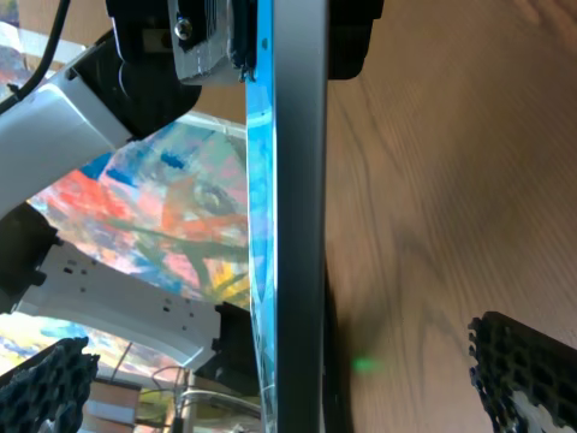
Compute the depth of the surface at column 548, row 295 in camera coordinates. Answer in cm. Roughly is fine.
about 25 centimetres
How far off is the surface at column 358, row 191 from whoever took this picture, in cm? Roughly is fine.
about 54 centimetres
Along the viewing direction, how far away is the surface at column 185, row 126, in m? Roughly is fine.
about 0.92 metres
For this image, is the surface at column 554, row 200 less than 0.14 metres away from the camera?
no
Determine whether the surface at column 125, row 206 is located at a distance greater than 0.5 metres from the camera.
yes
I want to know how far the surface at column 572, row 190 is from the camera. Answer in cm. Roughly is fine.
about 25 centimetres
